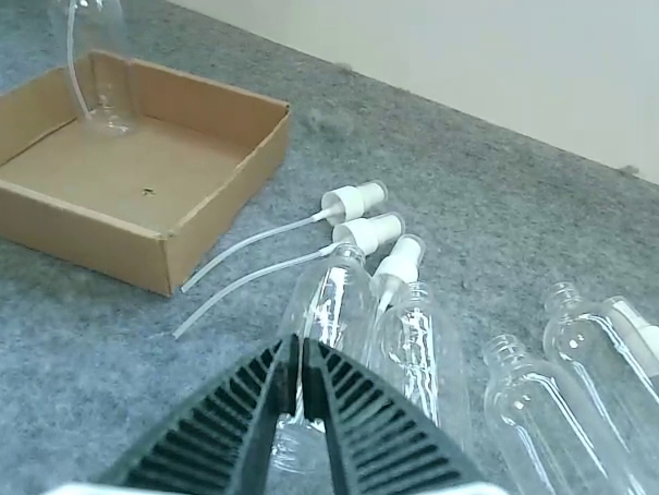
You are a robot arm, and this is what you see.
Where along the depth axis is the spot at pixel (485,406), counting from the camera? Maybe 22.6 centimetres.
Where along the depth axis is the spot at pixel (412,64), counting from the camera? Maybe 44.7 centimetres.
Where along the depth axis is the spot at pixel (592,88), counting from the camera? Maybe 38.6 centimetres.
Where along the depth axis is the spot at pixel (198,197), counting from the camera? Maybe 30.6 centimetres.
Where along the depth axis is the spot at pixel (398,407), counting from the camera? Maybe 9.8 centimetres.
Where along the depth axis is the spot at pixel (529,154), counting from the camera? Maybe 40.4 centimetres.
